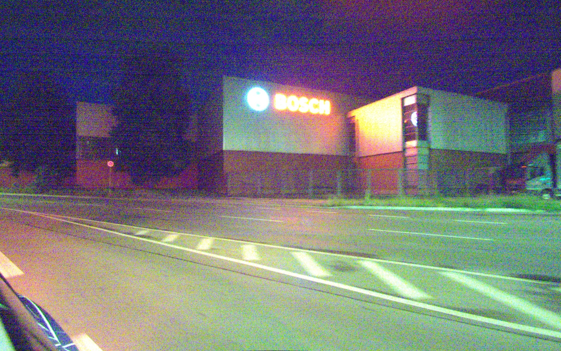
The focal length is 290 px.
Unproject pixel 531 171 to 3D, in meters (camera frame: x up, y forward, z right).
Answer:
(0.17, 18.90, 16.57)

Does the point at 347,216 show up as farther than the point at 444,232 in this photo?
Yes

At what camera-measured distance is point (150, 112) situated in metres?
32.7

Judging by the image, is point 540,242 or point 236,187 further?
point 236,187

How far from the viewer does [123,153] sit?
34334mm

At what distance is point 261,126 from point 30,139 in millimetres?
34539

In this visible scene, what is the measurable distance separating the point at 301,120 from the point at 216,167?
1069 centimetres

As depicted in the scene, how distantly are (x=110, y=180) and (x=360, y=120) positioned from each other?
32554 mm

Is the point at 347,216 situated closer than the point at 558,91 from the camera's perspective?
Yes

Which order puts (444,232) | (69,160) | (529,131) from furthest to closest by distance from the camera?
(69,160) > (529,131) > (444,232)

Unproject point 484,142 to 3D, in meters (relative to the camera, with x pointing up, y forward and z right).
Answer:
(3.11, 29.57, 21.17)

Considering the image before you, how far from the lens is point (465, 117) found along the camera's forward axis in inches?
1121

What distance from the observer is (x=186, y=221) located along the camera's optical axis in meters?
10.7

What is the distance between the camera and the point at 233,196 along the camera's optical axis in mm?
28850

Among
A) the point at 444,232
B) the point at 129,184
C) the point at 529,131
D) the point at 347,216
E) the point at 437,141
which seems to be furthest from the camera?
the point at 129,184

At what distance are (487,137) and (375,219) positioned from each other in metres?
26.4

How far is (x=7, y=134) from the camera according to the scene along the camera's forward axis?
130 feet

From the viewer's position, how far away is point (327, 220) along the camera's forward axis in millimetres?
10609

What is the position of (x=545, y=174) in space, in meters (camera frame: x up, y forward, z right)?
(0.01, 19.02, 17.61)

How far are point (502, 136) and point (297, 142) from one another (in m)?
21.6

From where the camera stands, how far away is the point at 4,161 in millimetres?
44228

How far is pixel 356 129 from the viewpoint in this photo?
1302 inches

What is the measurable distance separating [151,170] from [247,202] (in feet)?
62.6
